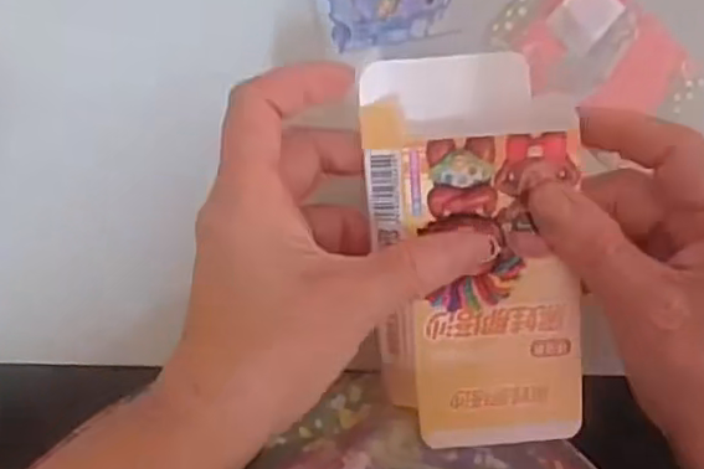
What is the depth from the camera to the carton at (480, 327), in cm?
29.4
